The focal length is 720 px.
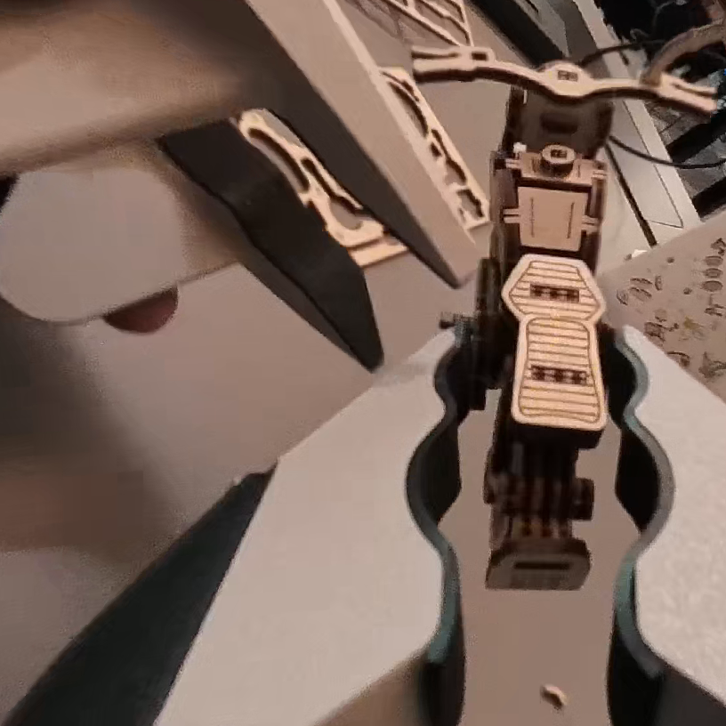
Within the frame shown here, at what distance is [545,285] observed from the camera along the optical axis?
0.130m

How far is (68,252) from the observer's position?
6.52 inches

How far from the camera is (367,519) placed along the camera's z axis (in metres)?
0.088

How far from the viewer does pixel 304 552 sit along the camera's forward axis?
0.279ft

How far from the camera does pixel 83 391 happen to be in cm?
20.5

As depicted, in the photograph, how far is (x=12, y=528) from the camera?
0.180m
